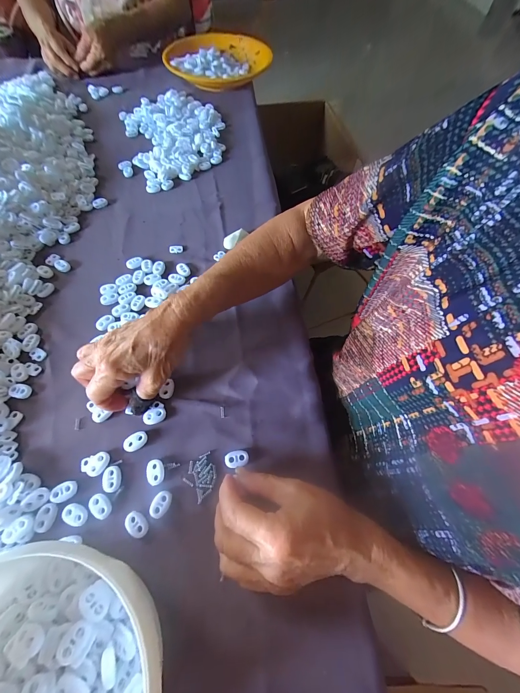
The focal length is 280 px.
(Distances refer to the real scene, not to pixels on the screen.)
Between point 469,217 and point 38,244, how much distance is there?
19.62 inches

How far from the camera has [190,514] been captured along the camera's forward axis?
256 millimetres

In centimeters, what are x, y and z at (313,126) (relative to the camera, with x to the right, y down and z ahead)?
(21.6, -89.7, 115.1)

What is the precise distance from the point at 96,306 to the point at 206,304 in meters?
0.177

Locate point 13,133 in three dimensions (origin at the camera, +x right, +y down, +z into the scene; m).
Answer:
(-0.400, -0.346, 0.459)

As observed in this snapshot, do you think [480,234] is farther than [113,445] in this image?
No

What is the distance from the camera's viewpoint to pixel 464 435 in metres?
0.191

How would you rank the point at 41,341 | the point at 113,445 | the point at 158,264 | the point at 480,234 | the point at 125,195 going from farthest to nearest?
the point at 125,195 → the point at 158,264 → the point at 41,341 → the point at 113,445 → the point at 480,234

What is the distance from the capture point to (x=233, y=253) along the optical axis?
0.289 metres

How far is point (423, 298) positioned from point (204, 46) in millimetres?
799

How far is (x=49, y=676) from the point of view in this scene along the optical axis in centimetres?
18.2

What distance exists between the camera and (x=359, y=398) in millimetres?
288

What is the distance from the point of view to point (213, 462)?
27.7 centimetres

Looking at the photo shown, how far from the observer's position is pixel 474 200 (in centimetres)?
18.9

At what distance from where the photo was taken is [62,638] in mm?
192

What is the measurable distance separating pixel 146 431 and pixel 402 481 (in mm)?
242

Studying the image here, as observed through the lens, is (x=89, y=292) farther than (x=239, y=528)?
Yes

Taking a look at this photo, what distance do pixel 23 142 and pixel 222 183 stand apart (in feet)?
1.063

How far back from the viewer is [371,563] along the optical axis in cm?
21.5

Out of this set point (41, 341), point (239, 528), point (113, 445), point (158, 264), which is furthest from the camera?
point (158, 264)

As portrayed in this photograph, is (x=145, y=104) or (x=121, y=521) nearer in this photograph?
(x=121, y=521)

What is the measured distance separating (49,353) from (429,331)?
1.263ft

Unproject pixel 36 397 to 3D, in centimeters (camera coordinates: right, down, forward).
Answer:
(-24.1, 5.5, 30.4)
